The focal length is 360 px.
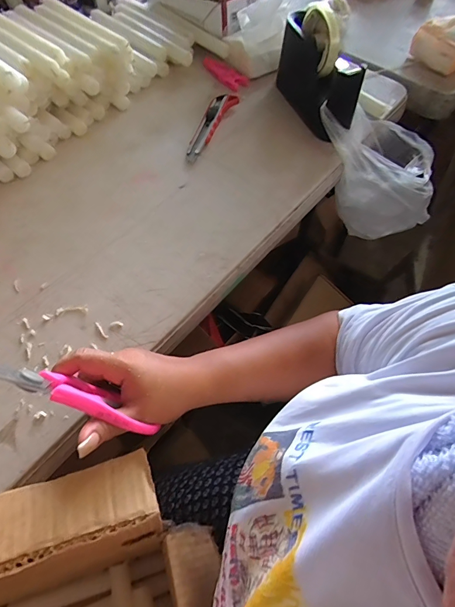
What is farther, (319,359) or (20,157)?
(20,157)

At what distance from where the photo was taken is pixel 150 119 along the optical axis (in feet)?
2.047

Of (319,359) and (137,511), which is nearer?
(137,511)

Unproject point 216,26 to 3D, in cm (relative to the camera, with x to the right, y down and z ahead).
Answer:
(-2.0, -50.6, 66.2)

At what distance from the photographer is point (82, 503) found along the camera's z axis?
284mm

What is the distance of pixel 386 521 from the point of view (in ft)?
0.578

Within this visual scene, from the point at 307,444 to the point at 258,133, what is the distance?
50.7cm

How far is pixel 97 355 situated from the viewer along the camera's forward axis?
311 millimetres

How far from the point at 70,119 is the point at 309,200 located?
0.394 meters

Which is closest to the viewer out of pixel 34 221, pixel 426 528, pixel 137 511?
pixel 426 528

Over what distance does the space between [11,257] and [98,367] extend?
0.261 meters

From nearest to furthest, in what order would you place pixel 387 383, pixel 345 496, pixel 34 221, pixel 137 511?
1. pixel 345 496
2. pixel 387 383
3. pixel 137 511
4. pixel 34 221

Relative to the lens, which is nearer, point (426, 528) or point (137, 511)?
point (426, 528)

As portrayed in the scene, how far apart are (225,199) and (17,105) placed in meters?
0.296

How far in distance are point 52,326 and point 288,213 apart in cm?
34.1

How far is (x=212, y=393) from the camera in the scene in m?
0.336

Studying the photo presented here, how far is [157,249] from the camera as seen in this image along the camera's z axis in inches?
18.94

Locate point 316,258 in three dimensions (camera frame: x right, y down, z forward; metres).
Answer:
(0.265, -0.135, 1.080)

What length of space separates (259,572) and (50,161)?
59.4cm

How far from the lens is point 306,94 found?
573 mm

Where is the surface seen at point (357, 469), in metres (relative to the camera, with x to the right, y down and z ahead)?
(0.073, 0.093, 0.203)

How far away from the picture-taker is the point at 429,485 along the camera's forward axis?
16.7 cm

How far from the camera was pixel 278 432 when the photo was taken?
0.969 feet
